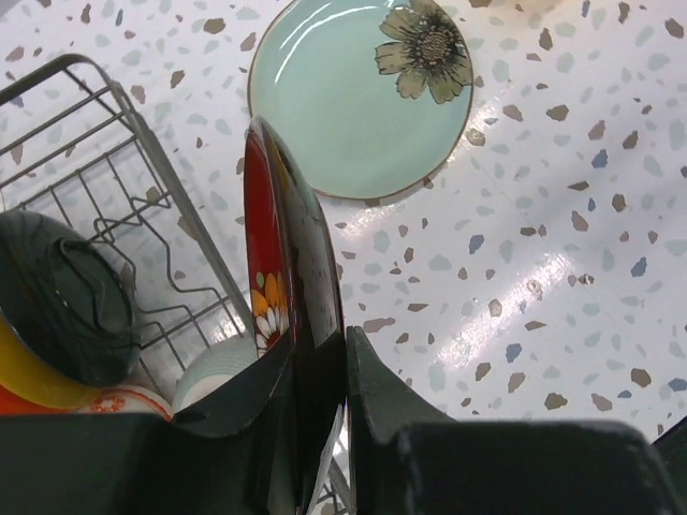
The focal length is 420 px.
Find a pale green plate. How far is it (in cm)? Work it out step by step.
Position in the image: (361, 83)
Edge pixels: (249, 99), (470, 99)
Apparent size = 470 − 249 = 221 px
True size ≈ 19.5 cm
Distance = focal length × true size / apparent size = 420 × 19.5 / 221 = 37.1 cm
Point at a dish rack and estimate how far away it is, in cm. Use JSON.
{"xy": [84, 163], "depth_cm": 40.1}
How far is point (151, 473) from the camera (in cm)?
3.5
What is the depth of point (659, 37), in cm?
37.5
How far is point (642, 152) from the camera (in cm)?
37.3
